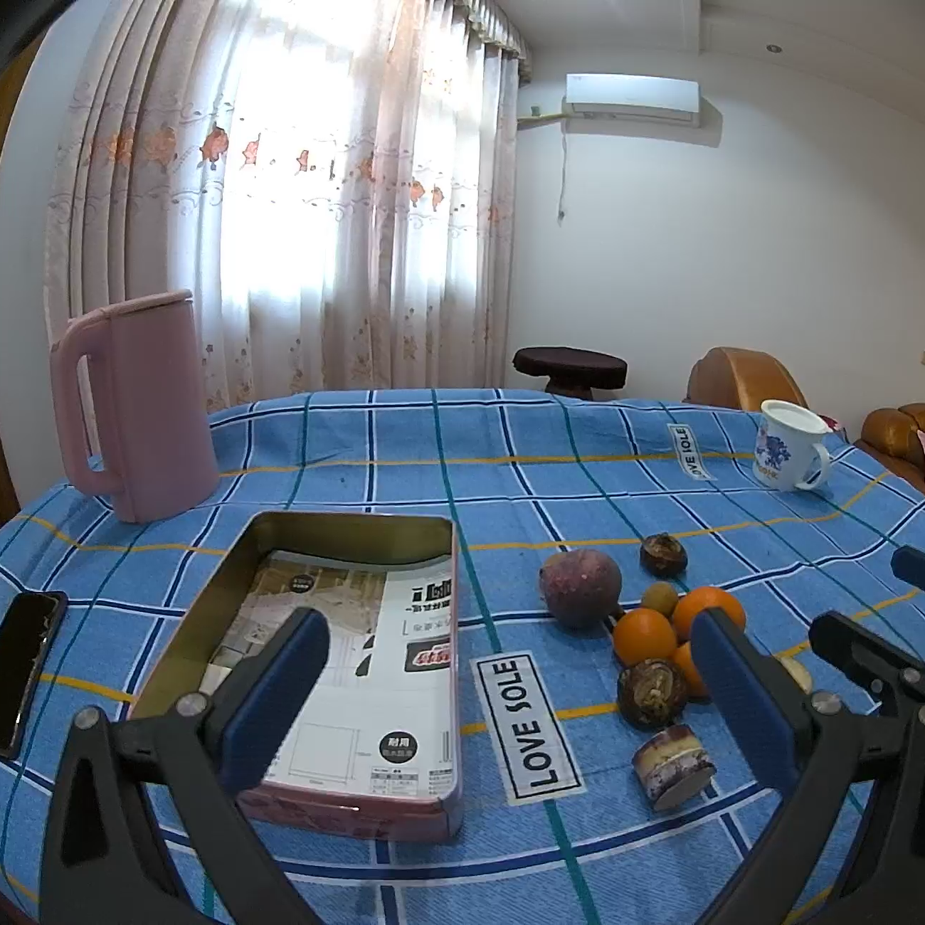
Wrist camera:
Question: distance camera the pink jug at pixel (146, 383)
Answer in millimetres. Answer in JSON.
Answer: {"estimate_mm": 288}

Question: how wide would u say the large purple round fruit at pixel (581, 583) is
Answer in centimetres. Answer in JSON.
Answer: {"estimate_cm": 5.0}

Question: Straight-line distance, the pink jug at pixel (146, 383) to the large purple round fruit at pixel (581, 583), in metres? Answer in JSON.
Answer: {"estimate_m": 0.405}

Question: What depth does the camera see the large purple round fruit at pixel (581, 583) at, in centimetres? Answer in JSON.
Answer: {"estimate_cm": 25.1}

